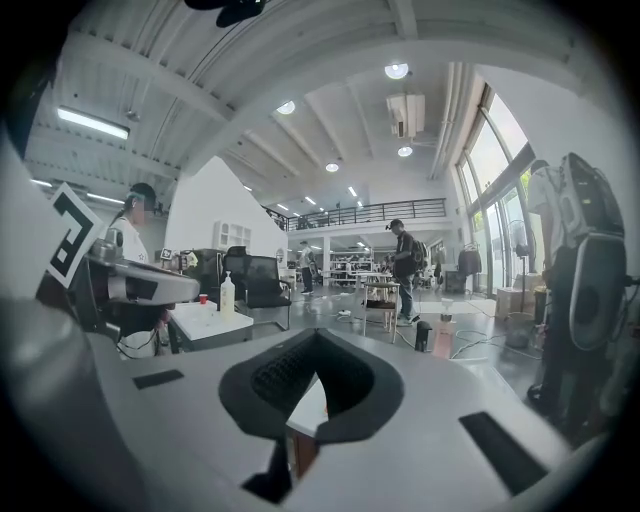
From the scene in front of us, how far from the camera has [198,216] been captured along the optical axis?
9.298 ft

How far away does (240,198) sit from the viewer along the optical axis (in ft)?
13.04

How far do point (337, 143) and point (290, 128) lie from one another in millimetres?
1976

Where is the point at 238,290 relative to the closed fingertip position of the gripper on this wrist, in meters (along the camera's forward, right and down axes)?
(1.785, -1.116, 0.464)

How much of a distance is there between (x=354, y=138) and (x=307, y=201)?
378.6cm

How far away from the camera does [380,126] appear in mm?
4251

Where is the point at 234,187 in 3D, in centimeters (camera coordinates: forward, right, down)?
(380.6, -247.2, -188.8)

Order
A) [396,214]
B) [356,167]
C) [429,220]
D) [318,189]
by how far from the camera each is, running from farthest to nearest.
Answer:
[318,189] → [356,167] → [396,214] → [429,220]

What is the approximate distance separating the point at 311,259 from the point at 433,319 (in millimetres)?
3576

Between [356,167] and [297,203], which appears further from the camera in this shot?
[297,203]

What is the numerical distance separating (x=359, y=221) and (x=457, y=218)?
3.83 metres

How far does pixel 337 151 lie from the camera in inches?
233.12

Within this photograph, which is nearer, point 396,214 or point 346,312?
point 346,312

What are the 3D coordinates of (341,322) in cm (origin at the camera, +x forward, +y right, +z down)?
(217.3, 32.5, 106.7)

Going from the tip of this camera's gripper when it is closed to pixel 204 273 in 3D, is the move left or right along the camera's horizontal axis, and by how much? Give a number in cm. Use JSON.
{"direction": "left", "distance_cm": 174.6}

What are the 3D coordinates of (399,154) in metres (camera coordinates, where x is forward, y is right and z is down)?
(4.383, 2.782, -3.461)

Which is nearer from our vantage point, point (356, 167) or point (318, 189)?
point (356, 167)

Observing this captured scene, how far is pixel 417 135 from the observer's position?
3.88 m

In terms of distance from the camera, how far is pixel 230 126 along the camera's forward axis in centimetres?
123.6

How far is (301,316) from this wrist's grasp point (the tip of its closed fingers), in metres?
2.56

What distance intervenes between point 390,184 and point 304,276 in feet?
17.07

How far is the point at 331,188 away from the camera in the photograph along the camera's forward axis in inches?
282.33

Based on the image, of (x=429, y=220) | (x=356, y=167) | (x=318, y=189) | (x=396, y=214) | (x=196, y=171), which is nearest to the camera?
(x=196, y=171)

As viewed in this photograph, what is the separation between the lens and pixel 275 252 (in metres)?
5.12

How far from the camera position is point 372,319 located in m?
2.25

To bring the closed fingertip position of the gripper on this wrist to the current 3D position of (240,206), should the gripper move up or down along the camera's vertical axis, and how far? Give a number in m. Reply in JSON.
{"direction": "up", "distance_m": 1.400}

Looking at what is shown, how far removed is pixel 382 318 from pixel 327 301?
1.58 m
